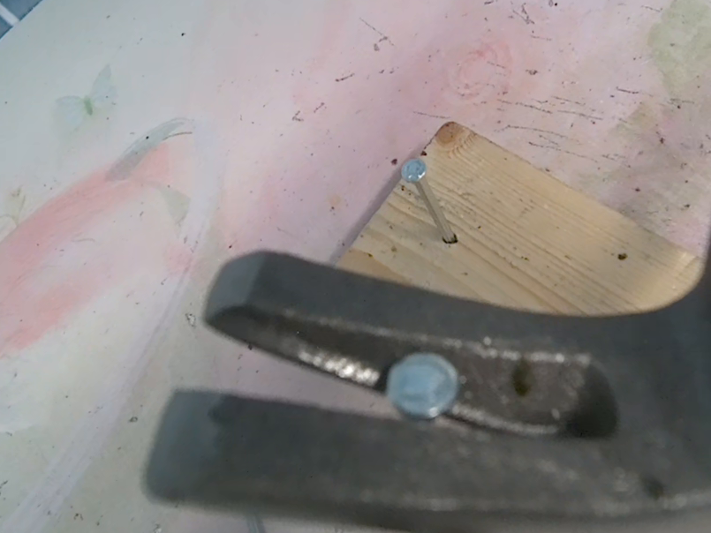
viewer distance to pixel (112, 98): 36.2 cm
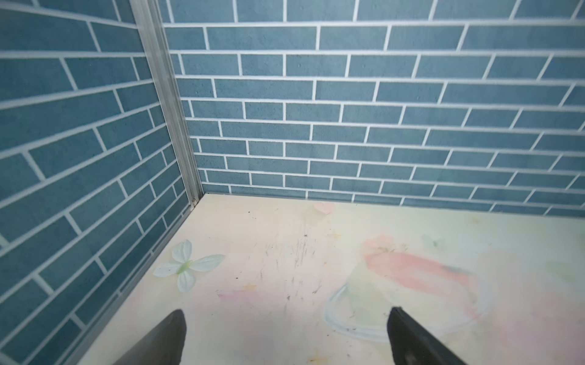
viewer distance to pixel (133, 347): 25.9 cm
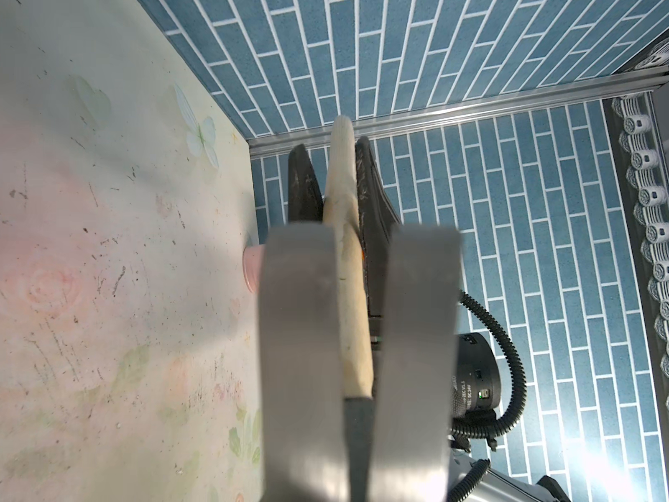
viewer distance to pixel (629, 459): 58.3 cm
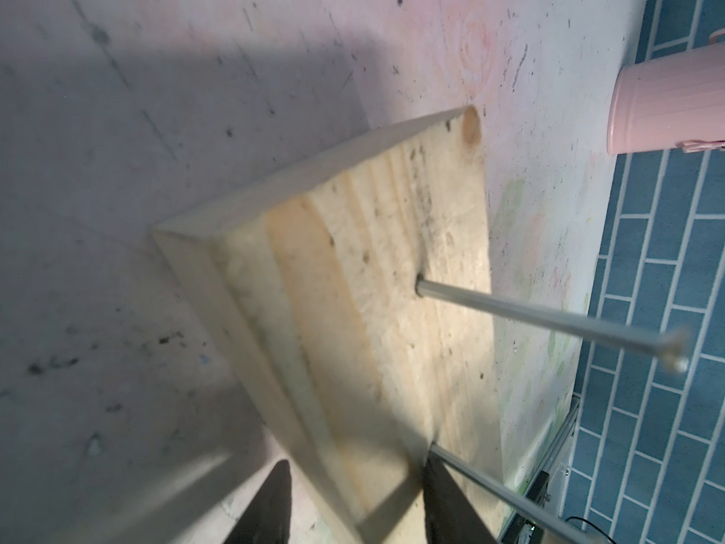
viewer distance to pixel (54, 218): 5.7 cm
